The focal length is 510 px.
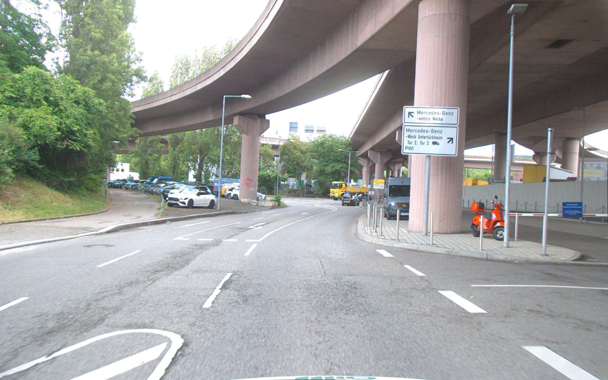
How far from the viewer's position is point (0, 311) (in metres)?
6.52

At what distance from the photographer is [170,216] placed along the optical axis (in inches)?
1094

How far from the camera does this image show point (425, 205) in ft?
63.3

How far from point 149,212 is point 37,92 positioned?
8937 millimetres

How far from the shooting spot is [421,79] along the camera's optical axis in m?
19.7

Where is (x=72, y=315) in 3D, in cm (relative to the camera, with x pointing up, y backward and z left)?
(-152, -635, 293)

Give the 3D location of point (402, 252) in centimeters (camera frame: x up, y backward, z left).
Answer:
(-169, -1376, -253)

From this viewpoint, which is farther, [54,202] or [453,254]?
[54,202]

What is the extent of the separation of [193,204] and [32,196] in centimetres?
1569

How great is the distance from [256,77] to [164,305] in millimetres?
42739

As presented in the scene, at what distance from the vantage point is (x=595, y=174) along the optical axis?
4042 cm

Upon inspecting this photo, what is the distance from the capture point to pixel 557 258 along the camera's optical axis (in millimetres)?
13194

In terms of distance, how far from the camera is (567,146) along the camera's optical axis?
6914 centimetres

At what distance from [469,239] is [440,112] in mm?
4293

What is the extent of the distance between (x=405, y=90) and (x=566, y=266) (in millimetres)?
44147

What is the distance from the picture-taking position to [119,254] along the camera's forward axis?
40.9ft

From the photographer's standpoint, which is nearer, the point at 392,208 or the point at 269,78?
the point at 392,208

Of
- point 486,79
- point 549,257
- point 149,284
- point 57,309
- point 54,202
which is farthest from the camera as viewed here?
point 486,79

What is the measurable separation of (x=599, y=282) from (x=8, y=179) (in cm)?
2013

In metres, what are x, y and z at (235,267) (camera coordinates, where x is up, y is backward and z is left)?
(-1.60, -10.65, 1.53)

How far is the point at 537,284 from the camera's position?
9234 millimetres

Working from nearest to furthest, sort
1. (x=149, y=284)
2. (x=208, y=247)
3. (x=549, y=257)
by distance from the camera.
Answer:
(x=149, y=284), (x=549, y=257), (x=208, y=247)
